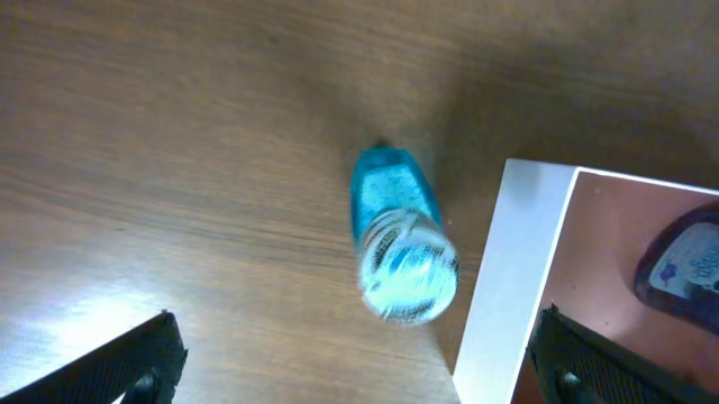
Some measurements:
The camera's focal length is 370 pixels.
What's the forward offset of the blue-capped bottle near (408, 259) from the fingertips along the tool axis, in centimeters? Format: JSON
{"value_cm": 5.9}
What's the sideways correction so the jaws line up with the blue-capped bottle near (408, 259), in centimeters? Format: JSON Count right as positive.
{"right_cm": 2.1}
